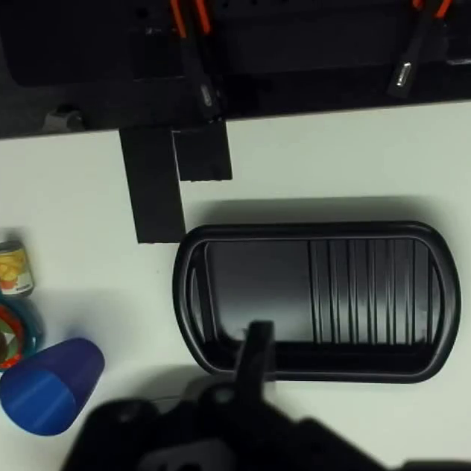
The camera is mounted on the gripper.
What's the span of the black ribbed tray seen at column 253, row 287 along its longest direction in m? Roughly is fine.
0.26 m
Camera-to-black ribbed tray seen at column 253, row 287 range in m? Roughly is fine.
0.52 m
